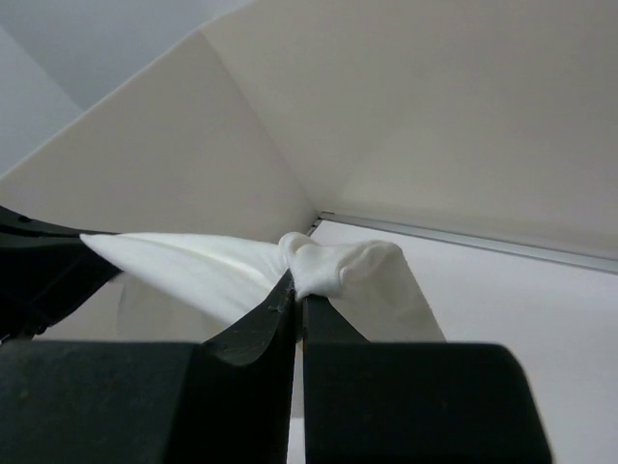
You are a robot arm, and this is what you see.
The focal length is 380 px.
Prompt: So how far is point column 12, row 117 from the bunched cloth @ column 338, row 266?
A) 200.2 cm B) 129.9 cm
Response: A)

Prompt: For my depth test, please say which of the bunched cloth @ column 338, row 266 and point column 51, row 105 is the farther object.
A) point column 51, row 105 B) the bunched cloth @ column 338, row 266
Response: A)

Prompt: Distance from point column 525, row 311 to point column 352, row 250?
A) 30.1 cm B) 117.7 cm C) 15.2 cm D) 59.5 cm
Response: D)

